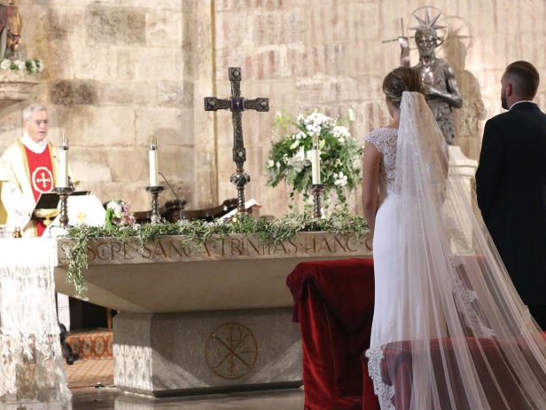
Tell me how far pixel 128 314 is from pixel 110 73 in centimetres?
530

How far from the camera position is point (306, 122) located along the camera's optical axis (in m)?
8.89

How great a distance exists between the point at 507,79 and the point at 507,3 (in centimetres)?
652

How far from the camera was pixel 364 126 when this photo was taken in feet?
38.8

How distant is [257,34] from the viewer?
12.0 meters

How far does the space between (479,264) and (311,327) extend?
42.8 inches

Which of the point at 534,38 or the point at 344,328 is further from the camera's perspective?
the point at 534,38

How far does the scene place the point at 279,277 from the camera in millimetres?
6815

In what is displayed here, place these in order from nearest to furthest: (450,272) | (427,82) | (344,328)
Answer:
1. (450,272)
2. (344,328)
3. (427,82)

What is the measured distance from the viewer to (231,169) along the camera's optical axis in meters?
12.1

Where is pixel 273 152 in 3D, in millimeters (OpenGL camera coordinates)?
(3, 403, -8870)

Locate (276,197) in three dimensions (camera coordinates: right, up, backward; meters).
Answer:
(0.03, 0.08, -11.86)

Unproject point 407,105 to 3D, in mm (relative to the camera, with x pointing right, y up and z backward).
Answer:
(563, 418, -4863)

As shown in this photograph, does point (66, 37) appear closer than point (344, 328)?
No

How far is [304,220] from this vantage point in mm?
6786

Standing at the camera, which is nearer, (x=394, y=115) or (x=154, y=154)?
(x=394, y=115)

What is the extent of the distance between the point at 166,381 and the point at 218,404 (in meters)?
0.52

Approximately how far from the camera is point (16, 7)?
11.3m

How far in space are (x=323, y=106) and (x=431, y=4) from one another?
1.48 meters

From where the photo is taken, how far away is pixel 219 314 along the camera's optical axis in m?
7.11

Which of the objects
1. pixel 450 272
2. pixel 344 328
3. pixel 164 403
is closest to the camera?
pixel 450 272

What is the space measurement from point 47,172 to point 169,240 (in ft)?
8.19

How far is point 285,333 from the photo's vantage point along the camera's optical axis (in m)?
7.20
